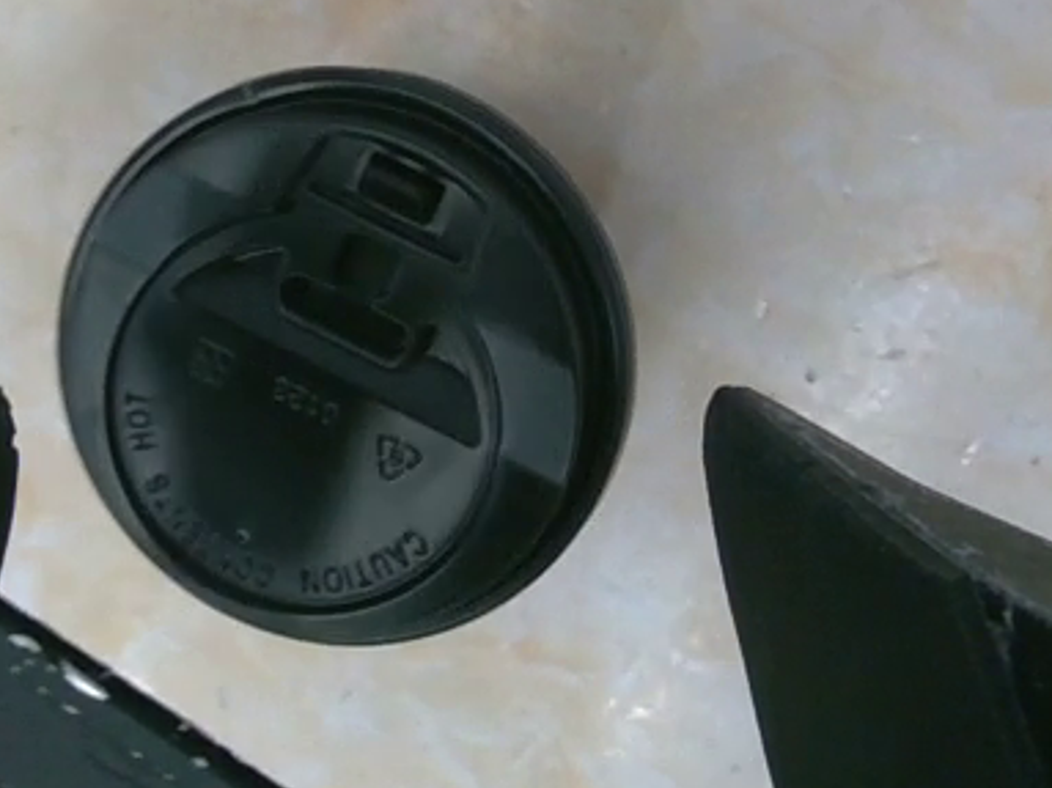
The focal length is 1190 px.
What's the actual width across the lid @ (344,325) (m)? about 0.086 meters
